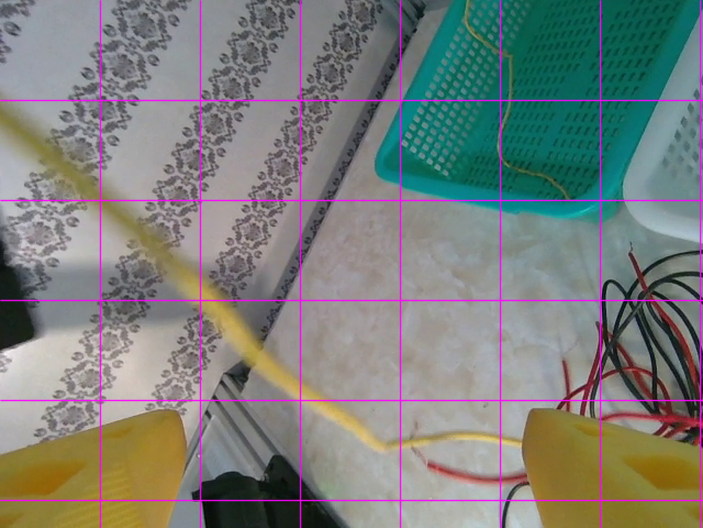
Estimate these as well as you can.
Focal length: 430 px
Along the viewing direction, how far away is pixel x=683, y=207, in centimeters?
27.7 cm.
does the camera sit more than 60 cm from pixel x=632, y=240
No.
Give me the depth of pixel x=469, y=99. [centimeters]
52.3 cm.
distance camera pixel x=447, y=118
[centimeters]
51.5 cm.
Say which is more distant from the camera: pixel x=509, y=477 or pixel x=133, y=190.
Pixel x=133, y=190.
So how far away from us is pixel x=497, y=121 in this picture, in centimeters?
52.1 cm.
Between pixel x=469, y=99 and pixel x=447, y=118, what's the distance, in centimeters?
3.9 cm.
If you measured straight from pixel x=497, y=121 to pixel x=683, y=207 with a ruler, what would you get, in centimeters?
28.4 cm.
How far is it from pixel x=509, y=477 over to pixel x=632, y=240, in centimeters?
23.5 cm.
